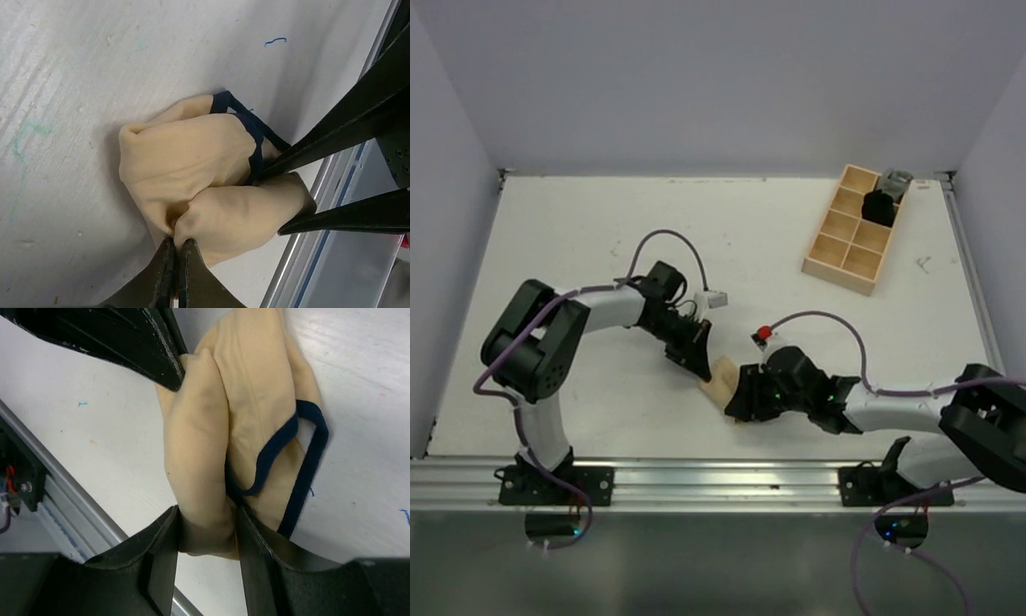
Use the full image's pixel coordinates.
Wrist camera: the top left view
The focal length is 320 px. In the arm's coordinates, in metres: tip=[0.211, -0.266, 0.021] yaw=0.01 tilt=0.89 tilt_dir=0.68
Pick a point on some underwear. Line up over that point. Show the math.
Underwear: pixel (202, 189)
Going straight down, the gripper lands at: (163, 233)
Offset right in the image ~ 0.009 m
Offset up in the image ~ 0.026 m
Image right, in the arm's axes = (cos(yaw), sin(yaw)) = (cos(0.01), sin(0.01)) = (1.000, 0.010)
Image up, in the arm's axes = (-sin(yaw), cos(yaw)) = (-0.010, 1.000)
Move = offset right * image right + offset up * image up = 0.009 * (1.000, 0.010) + 0.026 * (-0.010, 1.000) = (0.009, 0.026) m
Target = tip + move = (0.211, -0.266) + (0.009, 0.026) = (0.220, -0.240) m
Distance to move = sqrt(0.009**2 + 0.026**2) = 0.028 m
Lined up already (within 0.02 m)? 0.028 >= 0.02, so no
